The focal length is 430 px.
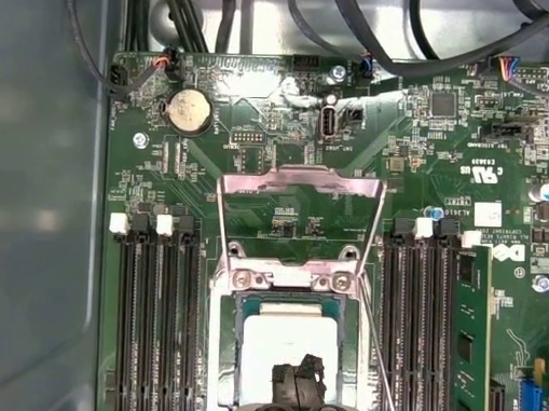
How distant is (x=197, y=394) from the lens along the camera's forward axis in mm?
201

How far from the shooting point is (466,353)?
0.186m

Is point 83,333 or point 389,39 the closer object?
point 83,333

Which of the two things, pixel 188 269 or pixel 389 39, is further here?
pixel 389 39

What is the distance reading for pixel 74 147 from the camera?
17.8 cm

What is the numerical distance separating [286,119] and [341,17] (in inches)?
2.59

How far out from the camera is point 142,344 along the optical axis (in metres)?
0.199

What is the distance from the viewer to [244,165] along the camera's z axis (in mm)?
207

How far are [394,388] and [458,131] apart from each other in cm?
12.8

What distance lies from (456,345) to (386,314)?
34mm

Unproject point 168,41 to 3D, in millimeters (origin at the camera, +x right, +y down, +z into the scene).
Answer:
(-56, -87, 224)

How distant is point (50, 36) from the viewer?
0.508 feet

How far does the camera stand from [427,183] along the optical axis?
0.208 metres

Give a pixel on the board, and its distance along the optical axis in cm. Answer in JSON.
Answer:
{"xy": [282, 105], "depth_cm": 20.8}

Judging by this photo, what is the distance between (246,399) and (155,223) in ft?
0.296

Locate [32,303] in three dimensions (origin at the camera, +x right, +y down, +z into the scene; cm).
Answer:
(-8.6, 3.5, 14.9)

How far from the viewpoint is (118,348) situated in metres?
0.197

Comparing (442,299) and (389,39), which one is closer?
(442,299)
